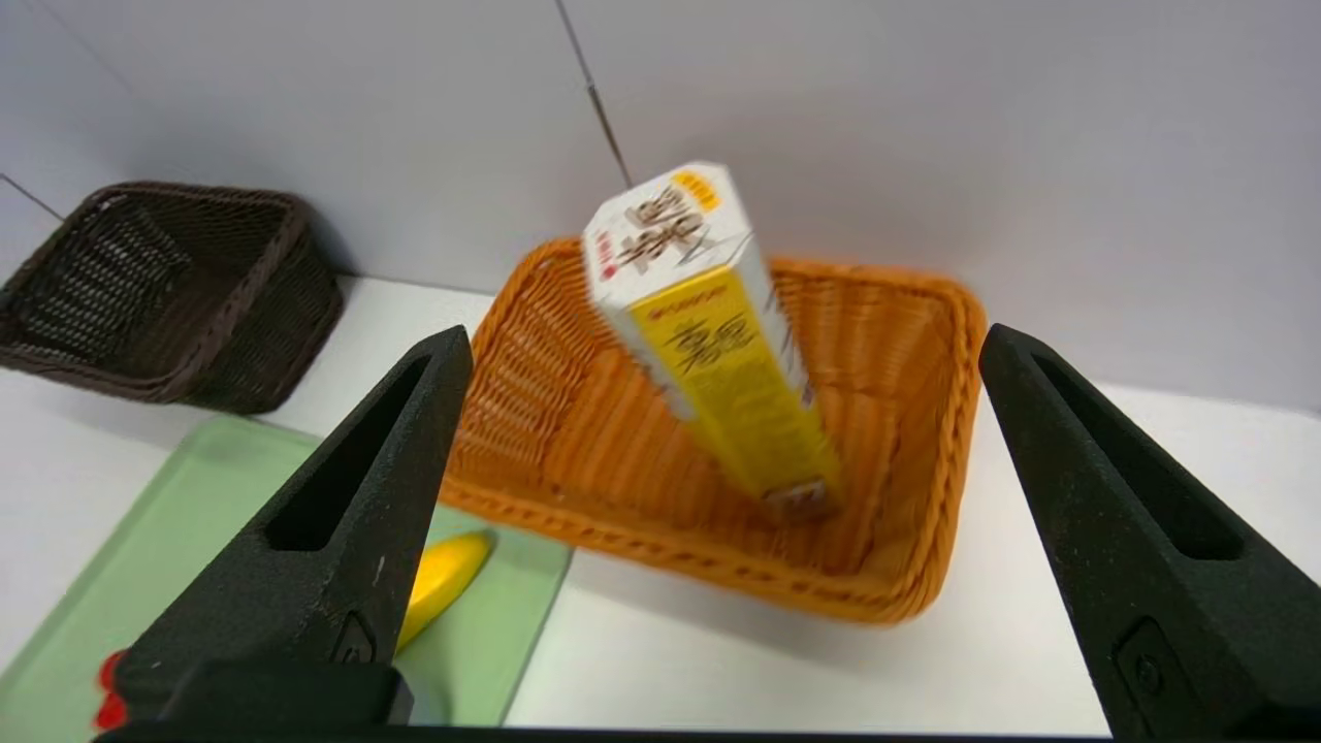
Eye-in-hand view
Which object has the greater depth, the basket at (x=171, y=305) or the box at (x=681, y=290)?
The basket

How wide should I open the fingers to get around the box at (x=681, y=290)? Roughly is fine.
56 mm

how far the basket at (x=171, y=305) from the box at (x=681, y=290)
Roughly is fine.
678 mm

